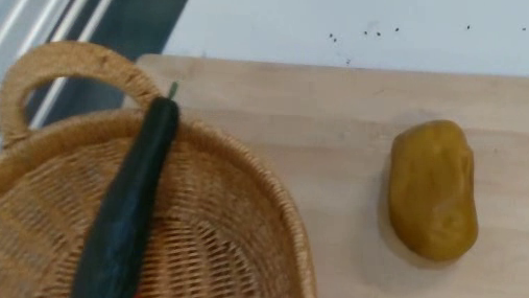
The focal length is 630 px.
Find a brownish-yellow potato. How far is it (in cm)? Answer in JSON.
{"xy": [432, 205], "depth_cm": 38.4}
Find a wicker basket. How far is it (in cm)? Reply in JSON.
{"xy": [227, 279], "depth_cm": 43.3}
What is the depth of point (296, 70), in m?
0.495
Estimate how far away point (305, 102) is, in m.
0.483
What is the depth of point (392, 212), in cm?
40.4
